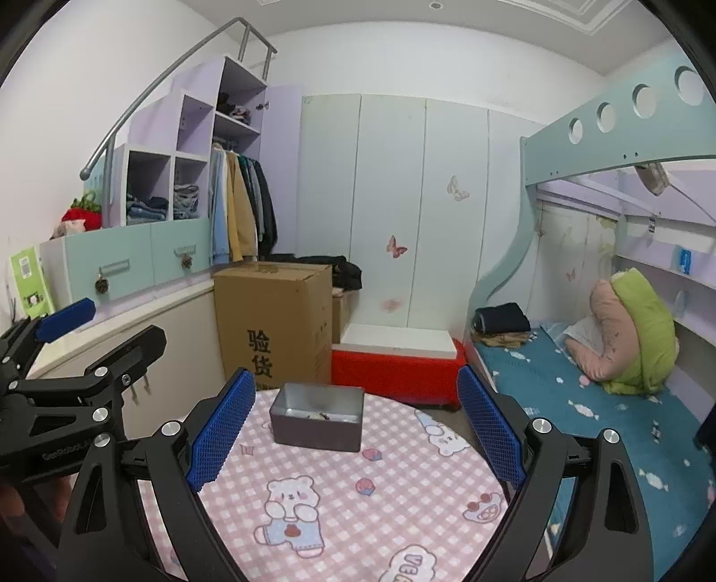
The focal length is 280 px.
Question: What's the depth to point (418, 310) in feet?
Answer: 6 feet.

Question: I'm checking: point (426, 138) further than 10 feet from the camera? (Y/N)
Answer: N.

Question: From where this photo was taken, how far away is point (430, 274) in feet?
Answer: 5 feet.

